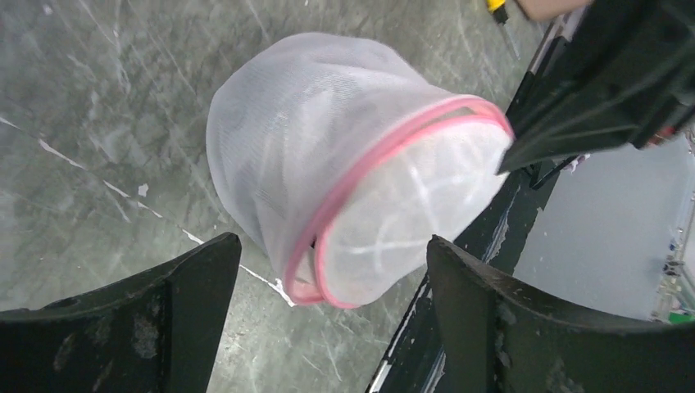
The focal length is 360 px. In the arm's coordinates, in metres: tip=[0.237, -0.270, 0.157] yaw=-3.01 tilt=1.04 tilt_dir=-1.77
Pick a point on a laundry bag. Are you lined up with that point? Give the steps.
Laundry bag: pixel (356, 153)
Spot straight below the gripper: (314, 238)
Error right in the image ≈ 0.012 m
Error up in the image ≈ 0.038 m
Image right, in the arm's axes = (cos(yaw), sin(yaw)) = (cos(-3.01), sin(-3.01)) = (-0.991, -0.131)
Image up, in the arm's axes = (-sin(yaw), cos(yaw)) = (0.131, -0.991)
Move = error right × image right + error up × image up = 0.012 × (-0.991, -0.131) + 0.038 × (0.131, -0.991) = (-0.007, -0.039) m
Target = tip + move = (0.237, -0.270) + (-0.007, -0.039) = (0.230, -0.309) m
Distance to move = √((-0.007)² + (-0.039)²) = 0.040 m
Lined up (within 0.02 m)? 0.040 ≥ 0.02, so no
